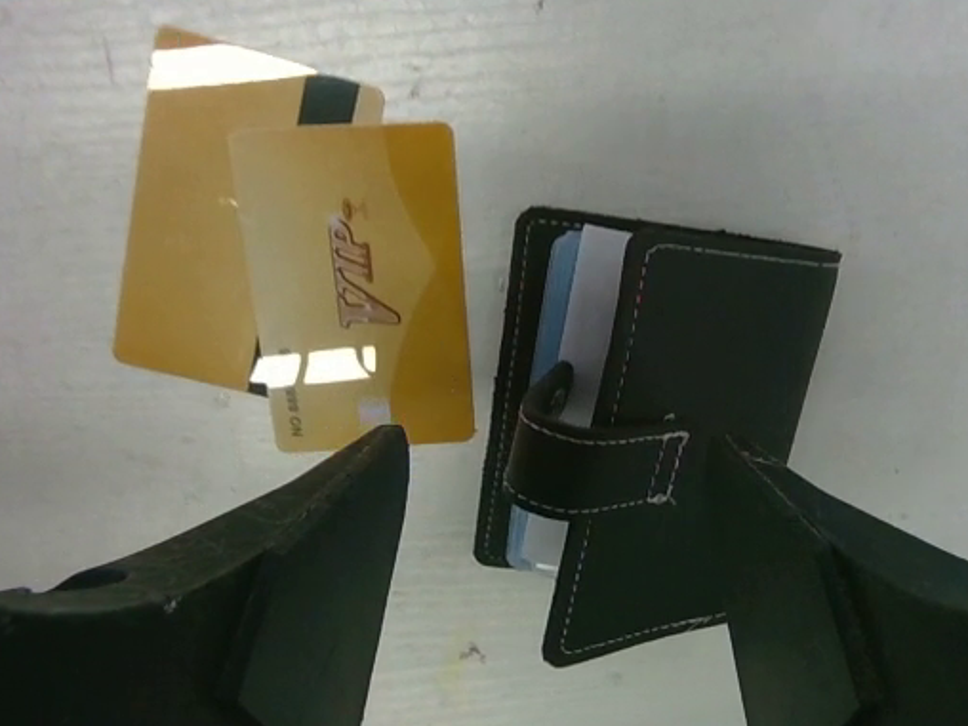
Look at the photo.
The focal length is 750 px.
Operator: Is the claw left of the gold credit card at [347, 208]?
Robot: No.
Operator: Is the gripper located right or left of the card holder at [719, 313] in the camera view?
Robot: Left.
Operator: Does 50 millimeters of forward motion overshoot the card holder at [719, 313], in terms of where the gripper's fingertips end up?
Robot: Yes.
